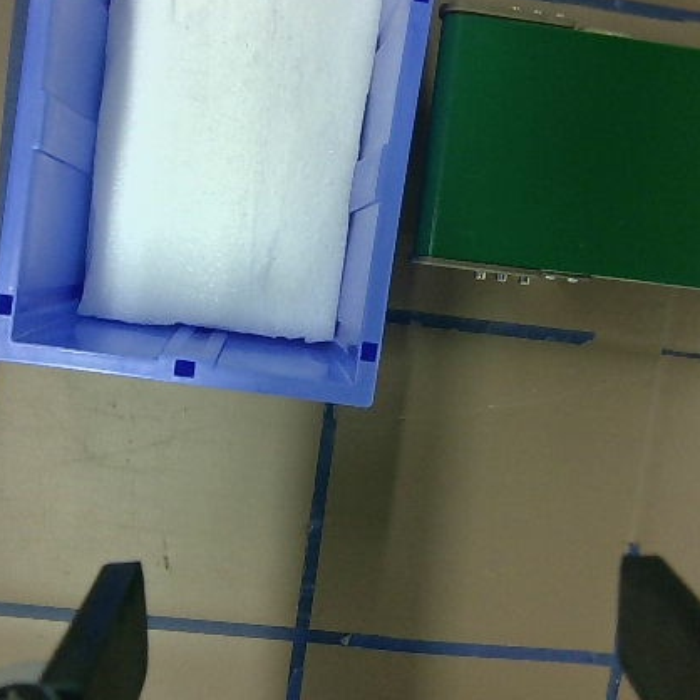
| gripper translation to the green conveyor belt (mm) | 156 right; 111 up; 339 forward |
